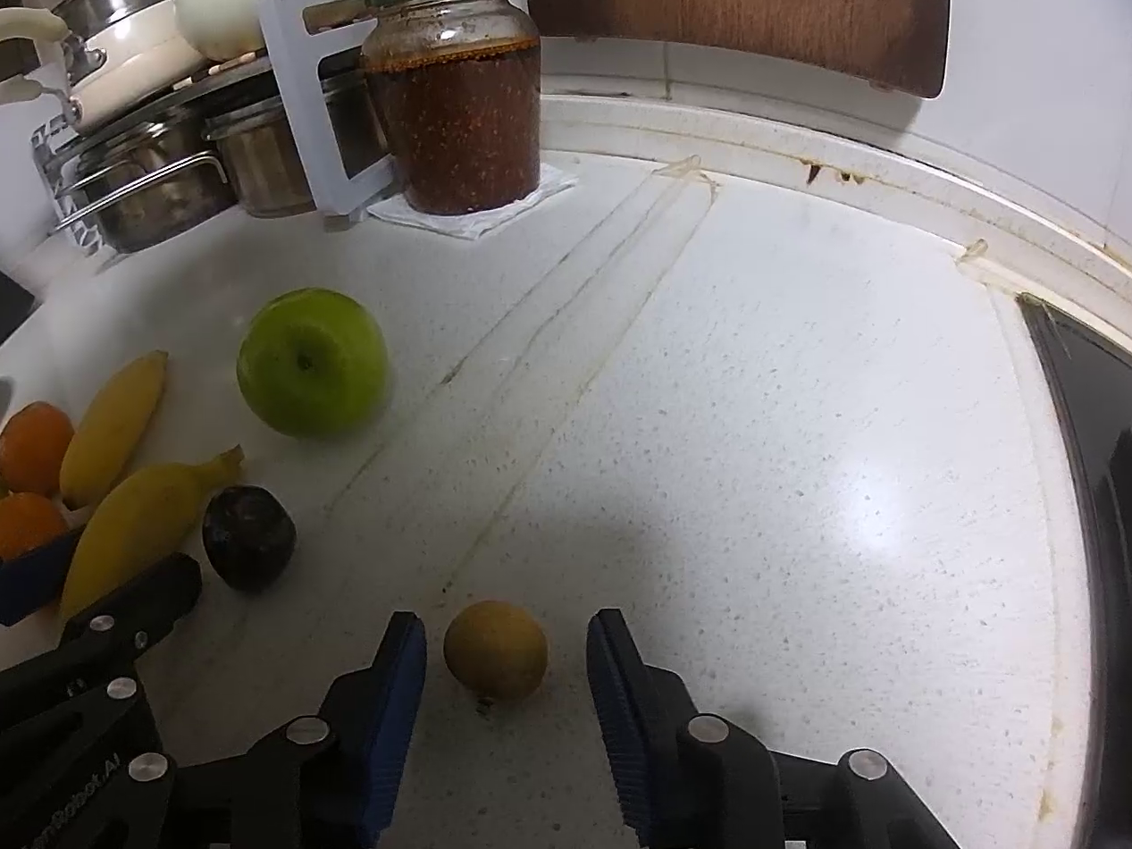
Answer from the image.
If the green apple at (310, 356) were pulled directly toward the small round brown fruit at (494, 646), would it move to the left or right in the image?

right

If the left arm grips the small round brown fruit at (494, 646) across its width and the right arm grips the green apple the same way, which arm's gripper is open wider, right arm or left arm?

right arm

If a slot were just wide enough for the small round brown fruit at (494, 646) to pass through, could the green apple pass through it too?

no

Starting at the green apple in the picture, which direction, left or right, leads horizontally to the small round brown fruit at (494, 646)?

right

Measured horizontally, which side edge of the photo is a shorter distance from the banana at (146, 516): right or left?

left

